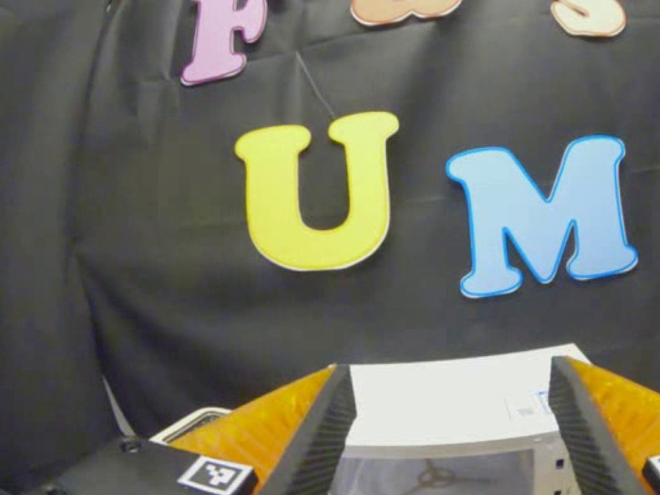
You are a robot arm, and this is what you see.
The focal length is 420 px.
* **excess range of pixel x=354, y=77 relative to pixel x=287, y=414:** 664 millimeters
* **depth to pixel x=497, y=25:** 695 millimeters
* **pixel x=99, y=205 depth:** 955 millimeters
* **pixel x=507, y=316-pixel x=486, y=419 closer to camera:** pixel x=486, y=419
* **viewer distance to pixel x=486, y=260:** 724 millimeters
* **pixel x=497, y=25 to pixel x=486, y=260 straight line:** 569 millimeters
